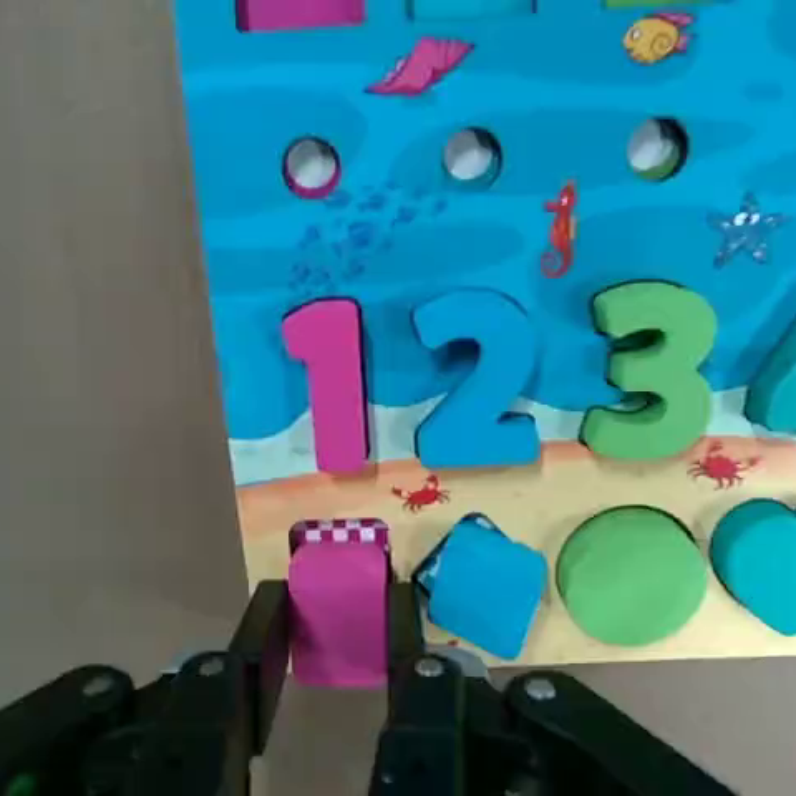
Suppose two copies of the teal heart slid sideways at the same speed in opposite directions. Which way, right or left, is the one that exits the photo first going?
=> Right
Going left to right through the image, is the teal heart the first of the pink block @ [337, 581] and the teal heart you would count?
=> No
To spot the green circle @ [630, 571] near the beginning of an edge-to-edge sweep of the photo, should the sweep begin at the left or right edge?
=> Right
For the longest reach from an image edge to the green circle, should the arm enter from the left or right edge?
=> Left
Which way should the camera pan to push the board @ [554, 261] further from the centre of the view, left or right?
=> Left
